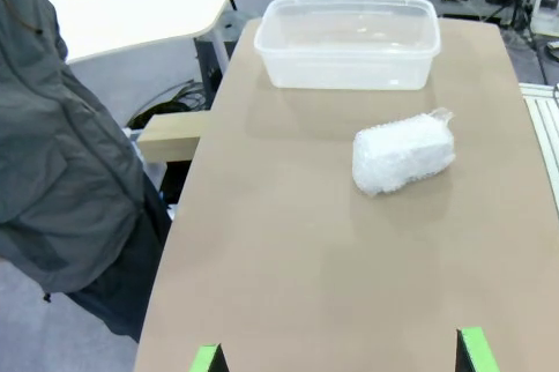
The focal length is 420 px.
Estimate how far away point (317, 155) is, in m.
0.675
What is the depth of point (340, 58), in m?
0.675
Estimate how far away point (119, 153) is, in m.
0.684
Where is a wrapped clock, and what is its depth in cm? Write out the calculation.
Location: (403, 154)
Opposite edges: (352, 167), (453, 139)
Apparent size = sqrt((453 - 352)^2 + (167 - 139)^2) = 105 px
Actual size ≈ 15.4 cm
Depth = focal length * actual size / apparent size = 420 * 15.4 / 105 = 61.6 cm
